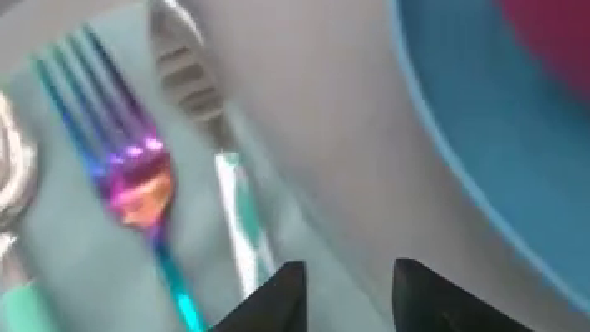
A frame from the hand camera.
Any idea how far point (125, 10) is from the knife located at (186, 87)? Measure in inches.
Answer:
1.7in
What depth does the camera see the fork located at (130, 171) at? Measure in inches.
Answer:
6.5in
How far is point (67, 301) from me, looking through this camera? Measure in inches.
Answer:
6.2in
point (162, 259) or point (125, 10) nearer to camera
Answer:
Point (162, 259)
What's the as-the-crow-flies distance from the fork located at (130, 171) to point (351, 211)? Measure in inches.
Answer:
2.7in
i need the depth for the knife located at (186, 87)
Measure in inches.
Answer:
7.0in
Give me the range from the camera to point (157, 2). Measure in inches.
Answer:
7.8in
